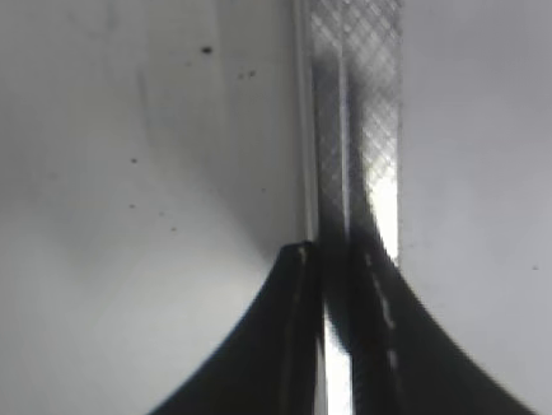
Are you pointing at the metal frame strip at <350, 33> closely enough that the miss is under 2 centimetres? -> No
